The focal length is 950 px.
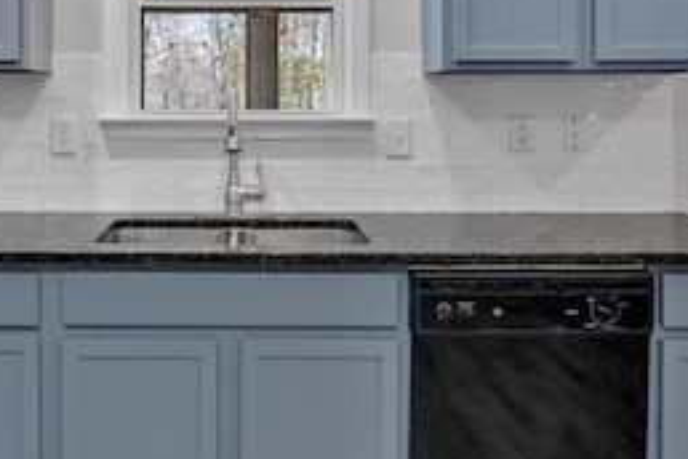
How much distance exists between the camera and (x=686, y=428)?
266cm

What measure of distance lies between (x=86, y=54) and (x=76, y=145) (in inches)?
12.3

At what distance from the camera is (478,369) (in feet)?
8.45

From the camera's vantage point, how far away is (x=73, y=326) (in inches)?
96.8

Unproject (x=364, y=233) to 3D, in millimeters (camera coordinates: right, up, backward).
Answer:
(53, -5, -2865)

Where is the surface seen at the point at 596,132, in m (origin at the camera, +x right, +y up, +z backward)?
(0.84, 0.34, -3.33)

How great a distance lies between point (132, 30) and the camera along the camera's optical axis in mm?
3201

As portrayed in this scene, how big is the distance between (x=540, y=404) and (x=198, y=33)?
166cm

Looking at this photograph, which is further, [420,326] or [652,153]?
[652,153]

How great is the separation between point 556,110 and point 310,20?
2.93 feet

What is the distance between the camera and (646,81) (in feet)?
10.9

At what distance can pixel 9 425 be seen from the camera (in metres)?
2.48

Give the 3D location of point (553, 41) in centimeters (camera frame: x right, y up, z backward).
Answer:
(63, 57, -292)

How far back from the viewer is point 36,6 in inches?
113

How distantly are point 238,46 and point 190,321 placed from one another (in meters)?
1.20

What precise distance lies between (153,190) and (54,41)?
61 centimetres

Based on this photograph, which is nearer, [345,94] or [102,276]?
[102,276]

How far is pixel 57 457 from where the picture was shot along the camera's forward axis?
2.51 metres

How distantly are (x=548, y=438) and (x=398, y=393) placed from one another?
15.8 inches

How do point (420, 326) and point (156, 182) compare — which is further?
point (156, 182)

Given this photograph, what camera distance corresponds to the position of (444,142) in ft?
10.8
